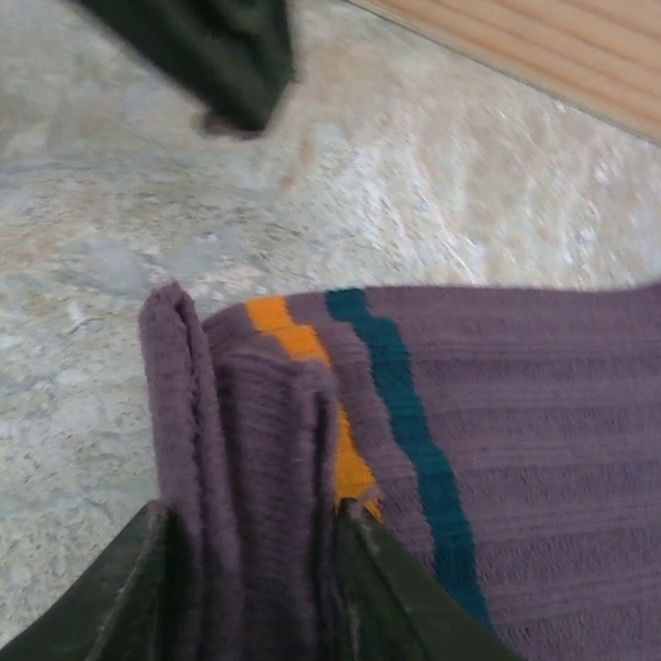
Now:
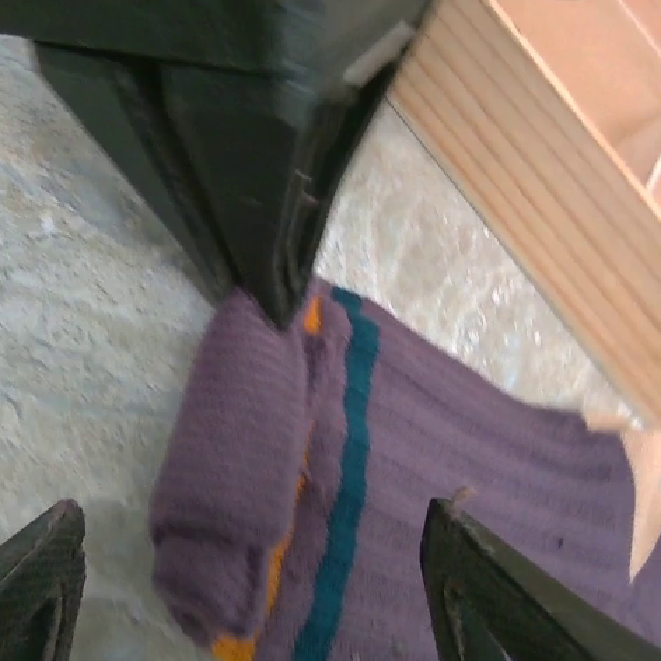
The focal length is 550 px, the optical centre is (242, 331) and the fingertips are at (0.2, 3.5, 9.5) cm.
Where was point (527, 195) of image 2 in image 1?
[594, 42]
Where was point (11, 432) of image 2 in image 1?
[106, 535]
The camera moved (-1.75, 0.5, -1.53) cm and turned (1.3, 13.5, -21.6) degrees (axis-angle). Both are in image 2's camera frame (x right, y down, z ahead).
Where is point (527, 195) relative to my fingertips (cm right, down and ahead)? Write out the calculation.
Same point in image 1: (594, 42)
Lens distortion: small
Without the rotation = (594, 42) rotated by (-1.3, -13.5, 21.6) degrees = (498, 199)
Parallax in x = 498 - 527 = -29 px
Pixels from centre = 498 - 242 = 256 px
Depth = (focal length * move right - pixels from centre * move ahead) / parallax = (550 * (-1.75) - 256 * (-1.53)) / (-29) = (-962.5 - (-391.68)) / (-29) = -570.82 / (-29) = 19.7 cm
Right of the camera = (x - centre x) * depth / focal length = (527 - 242) * 19.7 / 550 = 10.2 cm
Down from the camera = (y - centre y) * depth / focal length = (195 - 331) * 19.7 / 550 = -4.9 cm
Offset = (right, down, depth) - fingertips = (10.2, -4.9, 19.7) - (0.2, 3.5, 9.5) = (10.0, -8.4, 10.2) cm
If I closed now, would that point be between the fingertips? no
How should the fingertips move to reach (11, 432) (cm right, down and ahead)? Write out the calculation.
Same point in image 1: (106, 535)
Lens distortion: small
Without the rotation = (106, 535) rotated by (-1.3, -13.5, 21.6) degrees = (-121, 474)
Parallax in x = -121 - 11 = -132 px
Pixels from centre = -121 - 242 = -363 px
Depth = (focal length * move right - pixels from centre * move ahead) / parallax = (550 * (-1.75) - (-363) * (-1.53)) / (-132) = (-962.5 - 555.39) / (-132) = -1517.89 / (-132) = 11.5 cm
Right of the camera = (x - centre x) * depth / focal length = (11 - 242) * 11.5 / 550 = -4.8 cm
Down from the camera = (y - centre y) * depth / focal length = (432 - 331) * 11.5 / 550 = 2.1 cm
Offset = (right, down, depth) - fingertips = (-4.8, 2.1, 11.5) - (0.2, 3.5, 9.5) = (-5.0, -1.4, 2.0) cm
If I closed now, would that point be between the fingertips? no
